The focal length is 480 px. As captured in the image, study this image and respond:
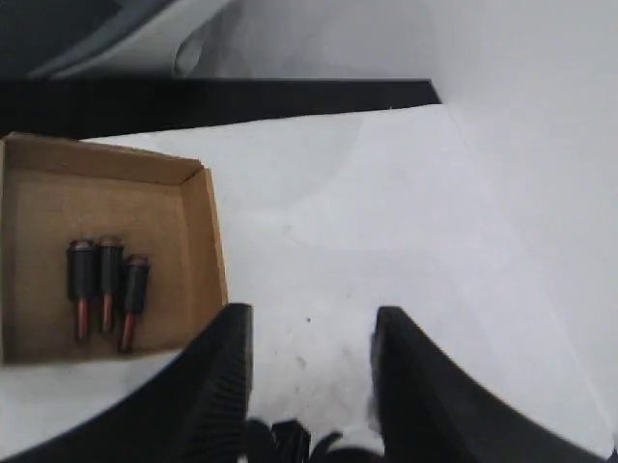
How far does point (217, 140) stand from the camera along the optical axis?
48.6 cm

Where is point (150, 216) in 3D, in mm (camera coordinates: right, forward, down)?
(-135, 406, 5)

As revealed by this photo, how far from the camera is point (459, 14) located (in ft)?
2.523

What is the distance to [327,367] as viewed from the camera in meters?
0.460

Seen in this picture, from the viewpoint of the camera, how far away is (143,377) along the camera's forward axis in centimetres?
35.5

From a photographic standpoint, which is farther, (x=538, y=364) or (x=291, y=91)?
(x=538, y=364)

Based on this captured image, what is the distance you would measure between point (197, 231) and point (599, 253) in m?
0.589

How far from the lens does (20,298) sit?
32.5cm

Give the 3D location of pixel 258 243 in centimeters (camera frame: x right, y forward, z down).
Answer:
(-5.0, 46.6, 3.2)

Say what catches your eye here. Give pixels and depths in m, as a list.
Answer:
- cardboard box (208,232): 0.398 m

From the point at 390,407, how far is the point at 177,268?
32.7cm

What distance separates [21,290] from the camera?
32.7 centimetres

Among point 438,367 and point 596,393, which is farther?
point 596,393

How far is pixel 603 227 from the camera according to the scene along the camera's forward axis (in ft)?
2.236

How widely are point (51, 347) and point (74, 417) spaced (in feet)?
0.159

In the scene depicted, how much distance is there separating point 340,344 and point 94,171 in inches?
10.99

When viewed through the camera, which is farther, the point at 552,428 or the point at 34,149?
the point at 552,428

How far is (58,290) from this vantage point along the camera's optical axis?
341mm
